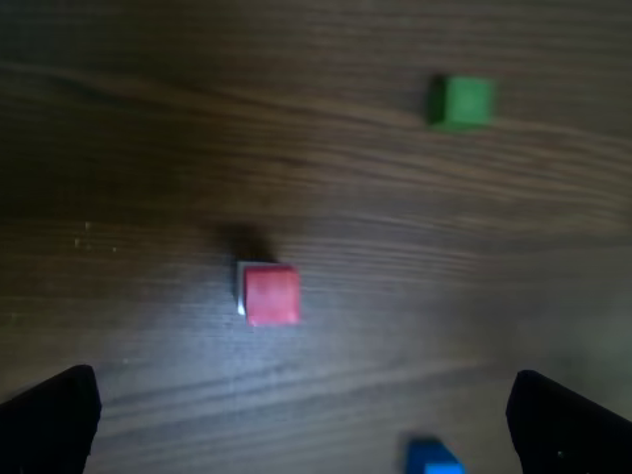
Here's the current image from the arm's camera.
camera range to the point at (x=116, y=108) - 22 cm.
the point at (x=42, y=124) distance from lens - 21 cm.
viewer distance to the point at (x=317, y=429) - 26 cm.
